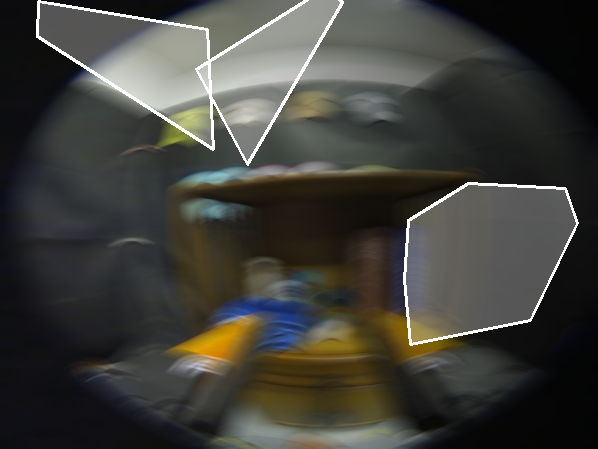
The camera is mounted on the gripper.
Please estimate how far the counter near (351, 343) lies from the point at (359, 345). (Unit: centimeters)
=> 1.8
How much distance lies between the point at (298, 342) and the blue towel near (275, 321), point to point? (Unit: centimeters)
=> 7.0
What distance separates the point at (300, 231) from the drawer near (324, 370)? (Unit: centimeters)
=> 48.6
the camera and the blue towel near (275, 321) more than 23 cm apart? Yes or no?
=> Yes
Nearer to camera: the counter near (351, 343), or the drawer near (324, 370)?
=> drawer
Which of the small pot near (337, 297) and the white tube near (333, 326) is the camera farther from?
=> small pot
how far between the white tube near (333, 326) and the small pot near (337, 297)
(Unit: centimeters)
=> 14.6
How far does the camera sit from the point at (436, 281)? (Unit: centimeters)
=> 40.3
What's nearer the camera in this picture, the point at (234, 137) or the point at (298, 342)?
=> point at (298, 342)
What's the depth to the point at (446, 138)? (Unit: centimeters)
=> 85.6
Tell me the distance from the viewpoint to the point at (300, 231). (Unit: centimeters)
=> 67.6
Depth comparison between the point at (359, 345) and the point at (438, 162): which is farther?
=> point at (438, 162)
